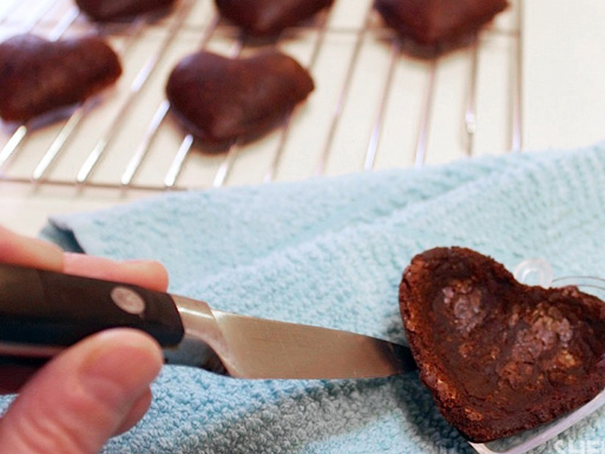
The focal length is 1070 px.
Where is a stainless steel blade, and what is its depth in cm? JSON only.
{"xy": [291, 348], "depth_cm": 28.3}
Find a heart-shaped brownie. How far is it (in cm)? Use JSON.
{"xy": [505, 342], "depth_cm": 30.8}
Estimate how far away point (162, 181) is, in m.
0.41
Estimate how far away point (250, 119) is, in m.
0.42
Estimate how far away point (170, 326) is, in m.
0.25
